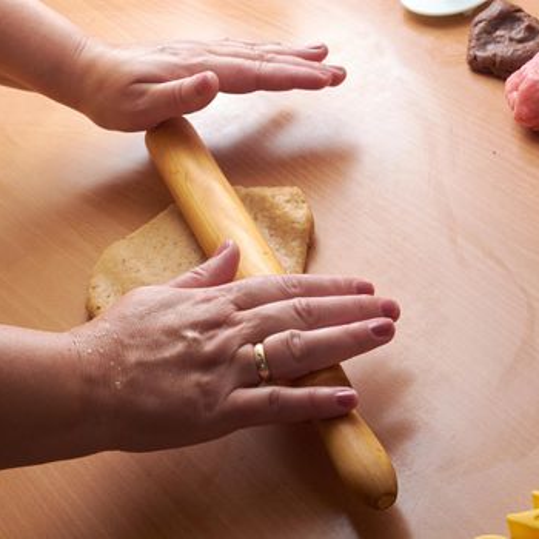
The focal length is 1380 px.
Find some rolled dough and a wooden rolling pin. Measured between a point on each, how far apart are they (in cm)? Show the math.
Rolled dough: at (184, 250), depth ≈ 83.6 cm
Wooden rolling pin: at (259, 261), depth ≈ 77.7 cm
Difference across the image ≈ 4.5 cm
Depth difference = 83.6 - 77.7 = 5.9 cm
Distance = sqrt(difference across the image^2 + depth difference^2) = sqrt(4.5^2 + 5.9^2) = 7.4 cm
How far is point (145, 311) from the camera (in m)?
0.740
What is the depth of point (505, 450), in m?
0.713
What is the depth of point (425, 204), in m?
0.832
